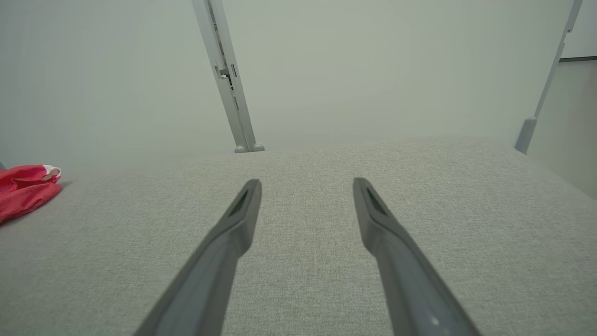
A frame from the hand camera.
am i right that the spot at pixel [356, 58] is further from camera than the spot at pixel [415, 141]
Yep
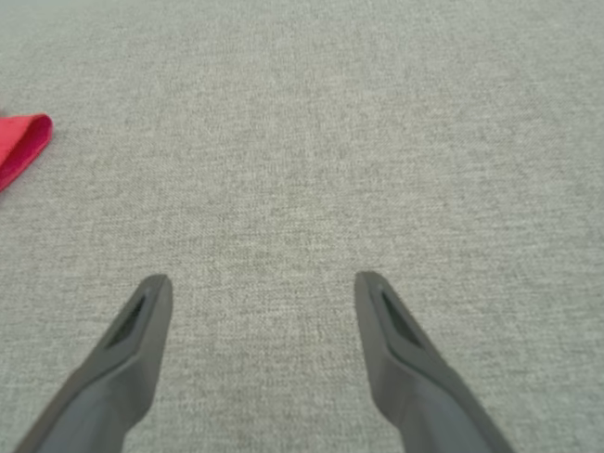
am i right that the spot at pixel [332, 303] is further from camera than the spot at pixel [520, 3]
Nope
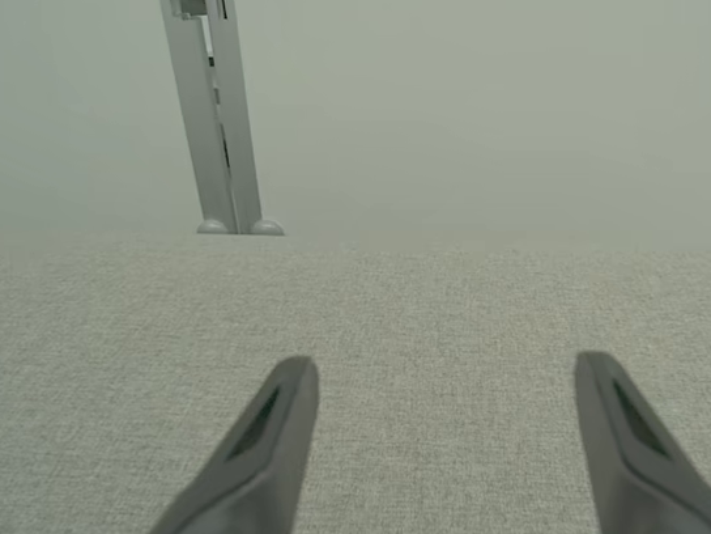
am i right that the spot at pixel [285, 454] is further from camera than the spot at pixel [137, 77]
Nope
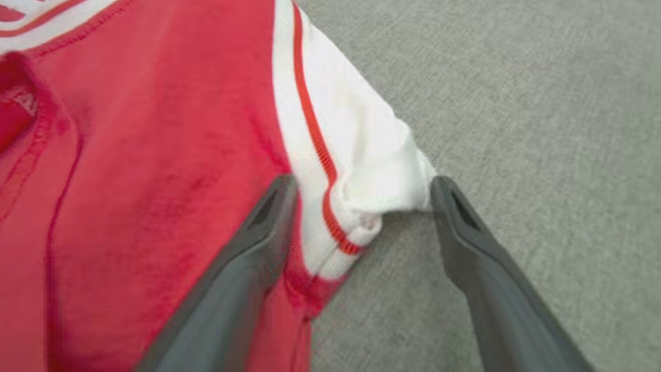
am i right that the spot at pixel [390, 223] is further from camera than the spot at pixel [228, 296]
Yep
